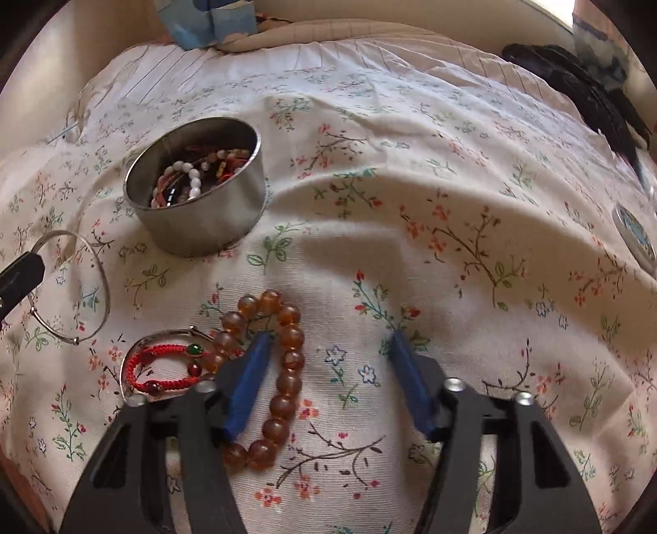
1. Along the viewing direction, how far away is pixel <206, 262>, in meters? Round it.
Approx. 0.14 meters
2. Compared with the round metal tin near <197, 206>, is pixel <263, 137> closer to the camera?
No
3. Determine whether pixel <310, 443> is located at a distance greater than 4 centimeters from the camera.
Yes
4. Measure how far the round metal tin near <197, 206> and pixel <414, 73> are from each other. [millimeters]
Approx. 457 millimeters
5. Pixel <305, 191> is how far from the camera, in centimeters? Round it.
Approx. 16 centimeters
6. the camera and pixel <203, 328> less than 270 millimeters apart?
Yes
